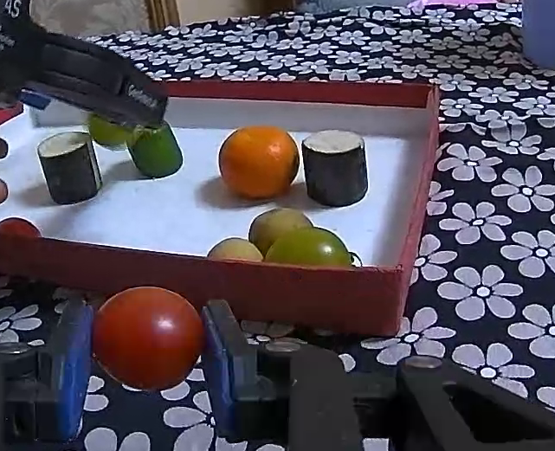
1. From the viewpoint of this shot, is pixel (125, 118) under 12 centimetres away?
No
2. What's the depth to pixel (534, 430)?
7.6 centimetres
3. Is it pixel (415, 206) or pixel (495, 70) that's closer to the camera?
Pixel (415, 206)
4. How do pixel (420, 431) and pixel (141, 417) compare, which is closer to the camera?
Pixel (420, 431)
